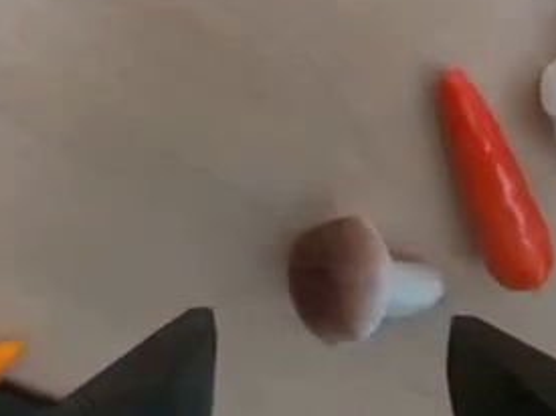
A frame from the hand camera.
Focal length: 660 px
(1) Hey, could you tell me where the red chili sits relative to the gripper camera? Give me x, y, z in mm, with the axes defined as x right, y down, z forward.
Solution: 45, -10, 138
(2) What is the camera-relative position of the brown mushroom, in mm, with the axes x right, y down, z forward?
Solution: 13, 11, 134
